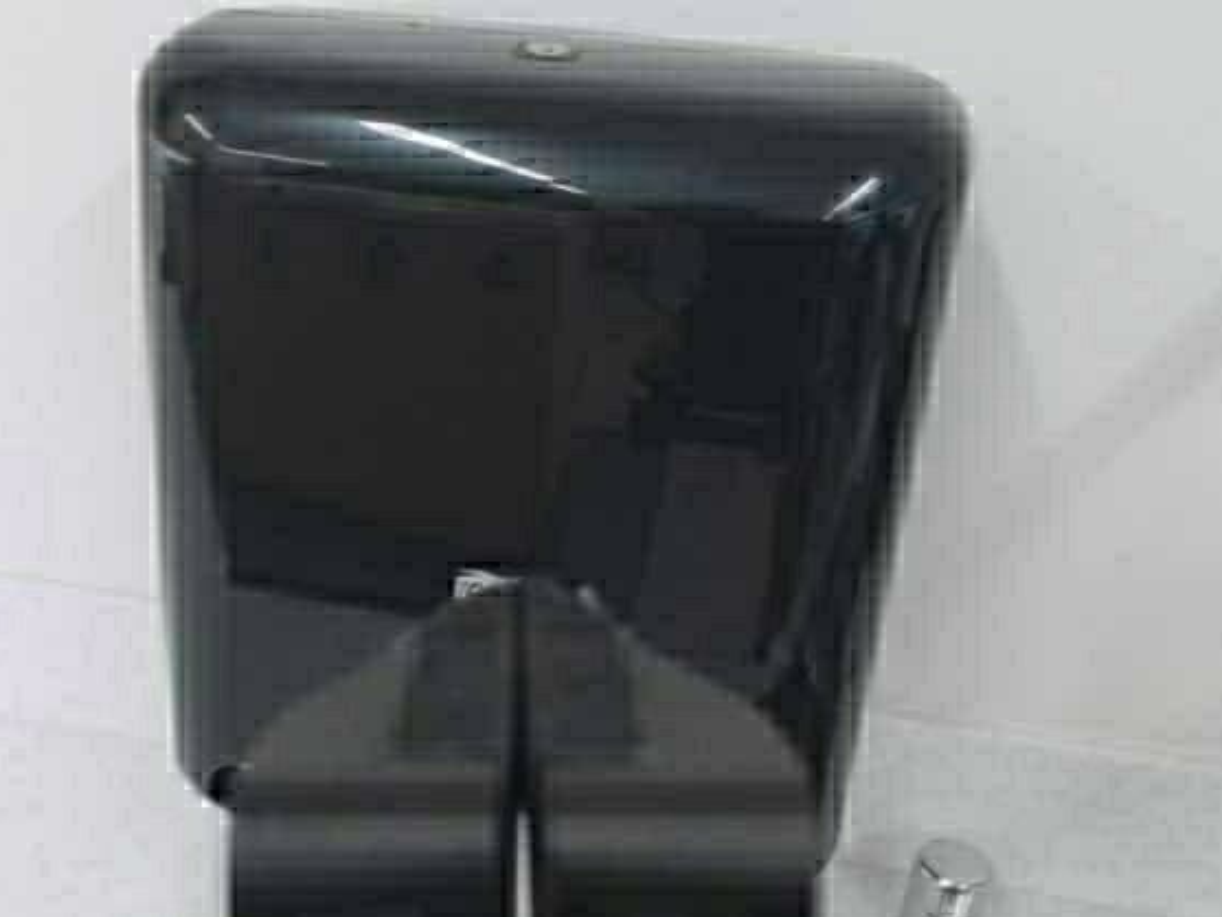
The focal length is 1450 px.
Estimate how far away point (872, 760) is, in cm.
74.2
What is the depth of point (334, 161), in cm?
49.5
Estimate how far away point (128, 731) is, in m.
0.825
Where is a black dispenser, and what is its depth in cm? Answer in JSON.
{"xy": [558, 371], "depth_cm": 50.4}
